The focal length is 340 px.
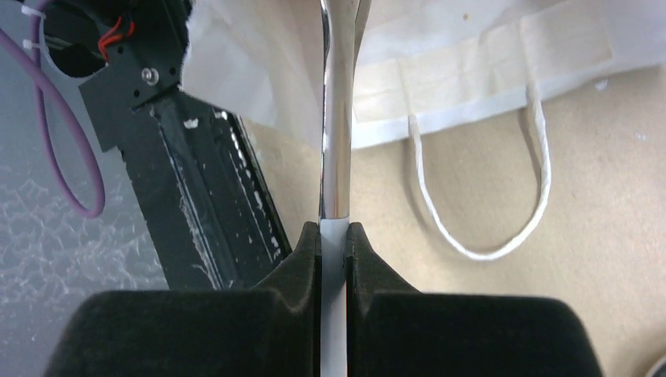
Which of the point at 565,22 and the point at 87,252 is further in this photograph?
the point at 87,252

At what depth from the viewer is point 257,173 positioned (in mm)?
267

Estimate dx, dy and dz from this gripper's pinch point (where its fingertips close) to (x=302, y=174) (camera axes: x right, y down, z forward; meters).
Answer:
(-0.026, -0.030, 0.108)

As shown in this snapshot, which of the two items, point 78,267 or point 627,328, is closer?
point 627,328

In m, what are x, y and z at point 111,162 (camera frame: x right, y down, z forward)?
(-0.202, -0.027, 0.297)

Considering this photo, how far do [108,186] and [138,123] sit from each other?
2.55 inches

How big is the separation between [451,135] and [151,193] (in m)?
0.246

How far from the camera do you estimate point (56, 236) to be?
1.054ft

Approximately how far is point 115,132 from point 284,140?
0.159m

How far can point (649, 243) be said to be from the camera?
0.199 m

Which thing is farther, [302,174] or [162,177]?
[162,177]

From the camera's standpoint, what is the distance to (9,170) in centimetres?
33.4

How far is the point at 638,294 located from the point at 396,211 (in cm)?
15.3

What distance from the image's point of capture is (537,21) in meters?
0.206

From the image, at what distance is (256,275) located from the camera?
0.883ft

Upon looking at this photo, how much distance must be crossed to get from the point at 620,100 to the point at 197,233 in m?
0.307

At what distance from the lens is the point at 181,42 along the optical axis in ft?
0.878

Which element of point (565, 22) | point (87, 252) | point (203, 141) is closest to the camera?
point (565, 22)

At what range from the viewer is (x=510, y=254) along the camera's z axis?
8.68 inches

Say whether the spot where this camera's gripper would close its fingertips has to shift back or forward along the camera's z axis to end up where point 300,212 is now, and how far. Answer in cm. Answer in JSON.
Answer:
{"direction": "forward", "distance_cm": 11.0}

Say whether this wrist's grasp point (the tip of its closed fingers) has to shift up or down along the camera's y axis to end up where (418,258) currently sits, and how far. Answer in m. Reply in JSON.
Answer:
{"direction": "down", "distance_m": 0.030}

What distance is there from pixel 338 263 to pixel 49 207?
13.57 inches

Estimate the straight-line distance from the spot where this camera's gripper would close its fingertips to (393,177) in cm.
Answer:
10.1

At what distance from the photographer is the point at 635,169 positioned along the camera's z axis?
198 mm

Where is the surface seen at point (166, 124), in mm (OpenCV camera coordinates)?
(-145, -57, 282)

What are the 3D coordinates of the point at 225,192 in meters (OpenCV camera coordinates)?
(-0.092, -0.001, 0.273)

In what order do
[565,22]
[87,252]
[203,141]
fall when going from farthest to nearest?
[87,252] > [203,141] > [565,22]
